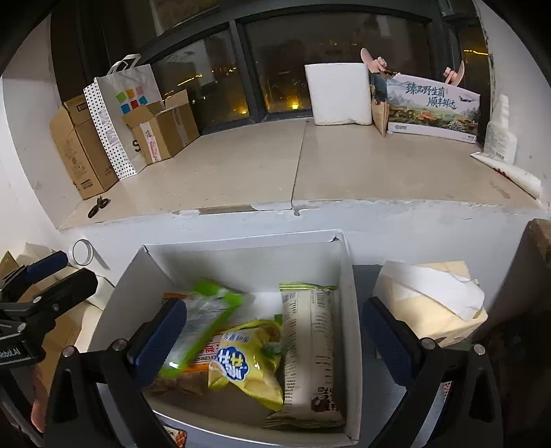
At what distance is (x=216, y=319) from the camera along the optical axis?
0.824 feet

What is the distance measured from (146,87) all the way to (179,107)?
206 mm

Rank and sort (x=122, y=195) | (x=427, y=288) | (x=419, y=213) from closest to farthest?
(x=427, y=288) < (x=419, y=213) < (x=122, y=195)

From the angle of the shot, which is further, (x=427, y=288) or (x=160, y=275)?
(x=160, y=275)

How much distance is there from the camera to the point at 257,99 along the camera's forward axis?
2.079 feet

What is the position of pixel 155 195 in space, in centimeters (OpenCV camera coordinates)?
(-24.3, -9.0, 39.1)

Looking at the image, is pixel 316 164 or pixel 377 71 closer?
pixel 316 164

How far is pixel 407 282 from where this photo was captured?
0.17 m

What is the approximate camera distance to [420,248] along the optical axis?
262 millimetres

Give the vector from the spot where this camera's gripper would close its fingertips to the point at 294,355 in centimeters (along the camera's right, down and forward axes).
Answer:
(2.1, 7.6, 5.4)

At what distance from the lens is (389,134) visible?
404 mm

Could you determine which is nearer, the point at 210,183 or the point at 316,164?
the point at 316,164

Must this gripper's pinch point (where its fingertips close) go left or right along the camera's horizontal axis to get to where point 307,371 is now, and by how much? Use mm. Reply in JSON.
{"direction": "right", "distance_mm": 32}

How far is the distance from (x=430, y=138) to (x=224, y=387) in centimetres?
65.0

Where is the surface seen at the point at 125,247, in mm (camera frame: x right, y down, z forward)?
(-354, 21, 426)

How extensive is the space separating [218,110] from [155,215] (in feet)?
1.93

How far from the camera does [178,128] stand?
2.002 ft

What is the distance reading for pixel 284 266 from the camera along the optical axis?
267 mm

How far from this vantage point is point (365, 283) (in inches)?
11.57

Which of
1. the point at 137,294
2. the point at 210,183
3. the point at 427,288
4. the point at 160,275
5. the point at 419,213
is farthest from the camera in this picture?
the point at 210,183

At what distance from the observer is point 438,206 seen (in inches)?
8.40

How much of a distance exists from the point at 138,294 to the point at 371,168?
1.327 ft

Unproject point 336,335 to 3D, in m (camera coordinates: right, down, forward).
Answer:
(0.080, 0.119, 0.233)

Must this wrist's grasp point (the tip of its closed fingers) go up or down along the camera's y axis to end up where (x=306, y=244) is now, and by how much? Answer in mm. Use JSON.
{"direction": "up", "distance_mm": 30}

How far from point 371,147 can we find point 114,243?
627mm

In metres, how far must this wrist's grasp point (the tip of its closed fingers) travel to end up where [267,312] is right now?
0.18

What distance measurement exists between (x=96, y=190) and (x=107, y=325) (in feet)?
2.11
